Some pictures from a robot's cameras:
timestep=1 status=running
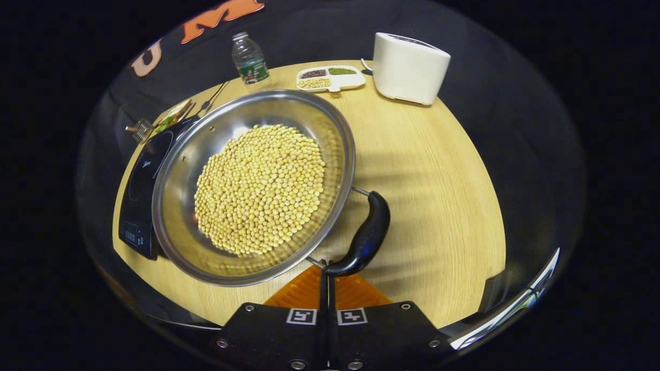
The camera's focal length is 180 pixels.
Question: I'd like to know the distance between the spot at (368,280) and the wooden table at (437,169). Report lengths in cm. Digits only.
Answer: 19.4

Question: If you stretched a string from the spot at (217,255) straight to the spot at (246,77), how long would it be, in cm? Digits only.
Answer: 36.4

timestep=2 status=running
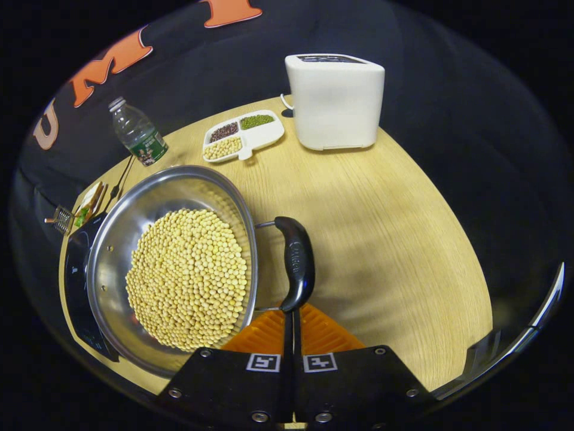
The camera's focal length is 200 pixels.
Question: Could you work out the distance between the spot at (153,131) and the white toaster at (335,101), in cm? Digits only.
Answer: 29.1

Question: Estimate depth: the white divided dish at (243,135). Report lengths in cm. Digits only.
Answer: 32.5

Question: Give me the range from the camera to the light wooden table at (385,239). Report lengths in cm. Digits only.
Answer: 19.1

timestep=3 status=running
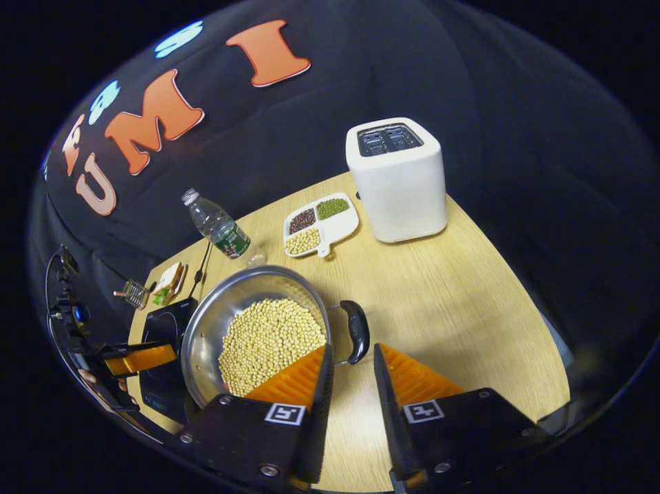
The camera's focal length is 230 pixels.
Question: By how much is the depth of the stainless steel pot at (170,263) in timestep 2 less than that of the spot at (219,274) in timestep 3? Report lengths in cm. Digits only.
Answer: 27.8

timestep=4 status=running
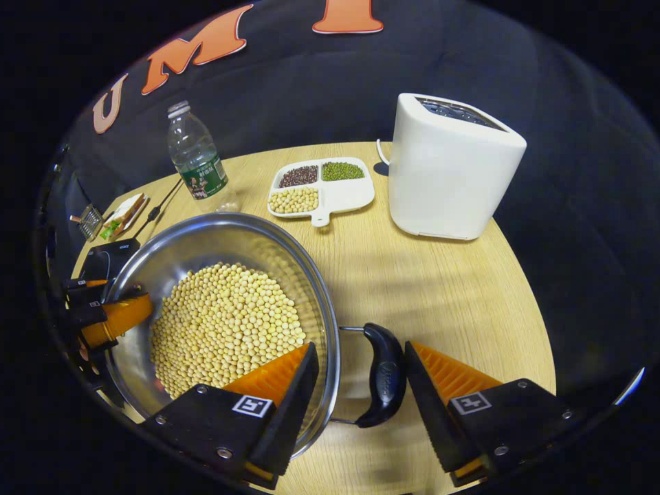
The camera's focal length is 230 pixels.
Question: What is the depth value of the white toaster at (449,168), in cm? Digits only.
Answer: 17.0

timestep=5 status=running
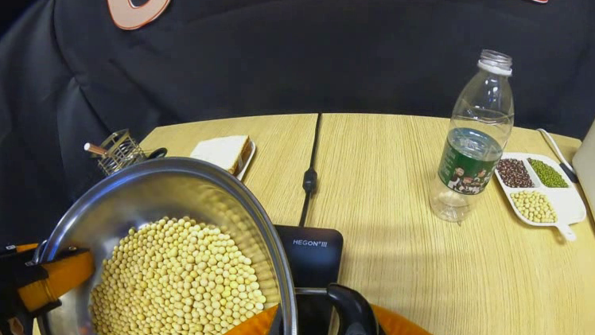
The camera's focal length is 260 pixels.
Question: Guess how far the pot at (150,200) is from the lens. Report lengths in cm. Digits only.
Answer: 21.0

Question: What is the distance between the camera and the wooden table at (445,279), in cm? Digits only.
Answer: 18.2

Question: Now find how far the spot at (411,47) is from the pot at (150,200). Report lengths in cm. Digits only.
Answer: 51.4

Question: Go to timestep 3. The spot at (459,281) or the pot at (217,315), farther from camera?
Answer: pot at (217,315)

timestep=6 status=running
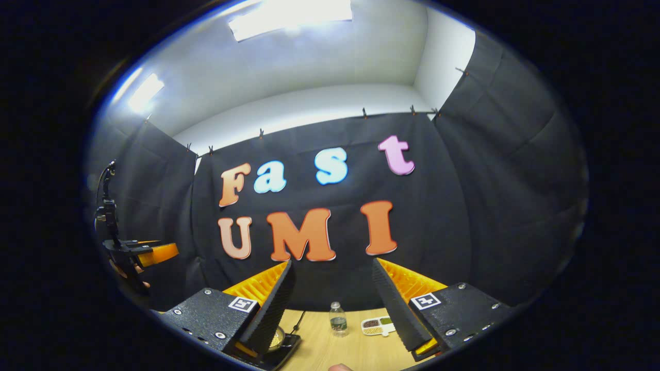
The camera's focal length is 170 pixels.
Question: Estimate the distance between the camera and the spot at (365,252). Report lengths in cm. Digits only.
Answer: 72.7

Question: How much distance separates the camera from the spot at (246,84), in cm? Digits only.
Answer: 172.0

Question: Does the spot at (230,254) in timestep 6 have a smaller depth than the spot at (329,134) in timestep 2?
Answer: no

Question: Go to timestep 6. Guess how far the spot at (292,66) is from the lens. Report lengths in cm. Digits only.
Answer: 159.5

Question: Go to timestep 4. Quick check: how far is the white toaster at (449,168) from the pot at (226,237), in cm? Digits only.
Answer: 23.9

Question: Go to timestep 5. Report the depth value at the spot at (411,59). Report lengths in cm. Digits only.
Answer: 43.6

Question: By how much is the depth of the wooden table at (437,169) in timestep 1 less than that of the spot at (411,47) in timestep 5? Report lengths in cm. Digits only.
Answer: 20.3

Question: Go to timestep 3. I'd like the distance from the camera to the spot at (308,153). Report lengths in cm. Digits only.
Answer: 57.6

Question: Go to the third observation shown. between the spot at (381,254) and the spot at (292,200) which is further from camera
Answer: spot at (292,200)

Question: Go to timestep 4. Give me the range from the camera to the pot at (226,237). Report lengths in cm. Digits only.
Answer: 22.1

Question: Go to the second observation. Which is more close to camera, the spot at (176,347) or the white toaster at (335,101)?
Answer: spot at (176,347)

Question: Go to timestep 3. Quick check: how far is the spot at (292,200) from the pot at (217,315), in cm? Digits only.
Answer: 40.6

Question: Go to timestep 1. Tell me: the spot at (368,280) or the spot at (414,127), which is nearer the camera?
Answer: spot at (368,280)

